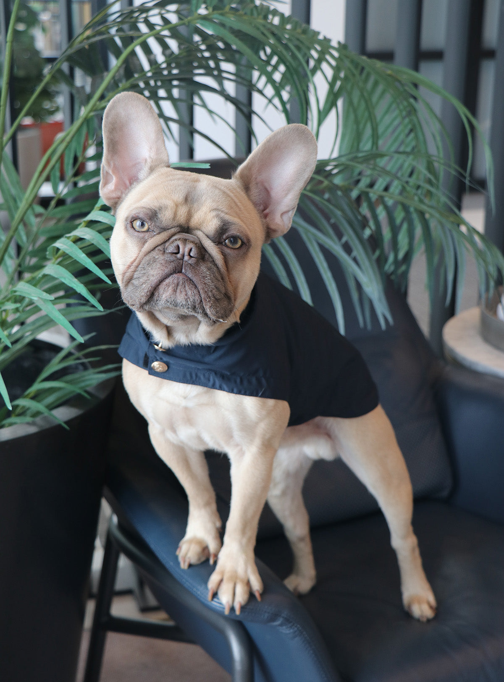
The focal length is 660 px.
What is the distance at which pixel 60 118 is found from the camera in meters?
5.74

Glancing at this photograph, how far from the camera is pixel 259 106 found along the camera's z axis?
218 cm

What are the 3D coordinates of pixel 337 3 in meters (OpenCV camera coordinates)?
(0.30, -1.17, 2.28)

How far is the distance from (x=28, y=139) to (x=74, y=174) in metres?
2.84

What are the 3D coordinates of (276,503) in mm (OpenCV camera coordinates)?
(43, 279, 1125)

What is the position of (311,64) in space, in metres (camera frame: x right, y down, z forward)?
(0.17, -0.80, 1.88)

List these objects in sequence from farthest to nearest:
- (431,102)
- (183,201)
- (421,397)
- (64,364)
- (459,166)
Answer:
1. (431,102)
2. (459,166)
3. (421,397)
4. (64,364)
5. (183,201)

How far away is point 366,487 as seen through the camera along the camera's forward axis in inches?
52.7

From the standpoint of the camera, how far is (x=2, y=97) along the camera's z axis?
92 cm

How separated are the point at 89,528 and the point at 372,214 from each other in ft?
2.23

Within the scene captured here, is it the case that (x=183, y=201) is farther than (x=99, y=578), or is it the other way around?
(x=99, y=578)

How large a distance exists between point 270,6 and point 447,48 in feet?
2.71

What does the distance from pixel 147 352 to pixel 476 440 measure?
0.82m

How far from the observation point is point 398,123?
1.42 meters

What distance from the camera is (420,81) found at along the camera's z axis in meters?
1.07

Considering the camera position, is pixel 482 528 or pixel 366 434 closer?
pixel 366 434

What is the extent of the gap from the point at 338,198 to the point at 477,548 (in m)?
0.71

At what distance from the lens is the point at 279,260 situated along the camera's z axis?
4.55 ft

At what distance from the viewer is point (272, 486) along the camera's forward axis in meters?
1.11

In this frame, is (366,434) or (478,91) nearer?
(366,434)

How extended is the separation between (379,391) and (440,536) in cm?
33

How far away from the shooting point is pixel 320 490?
1.34 meters

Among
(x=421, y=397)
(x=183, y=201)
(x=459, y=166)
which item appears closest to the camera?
(x=183, y=201)
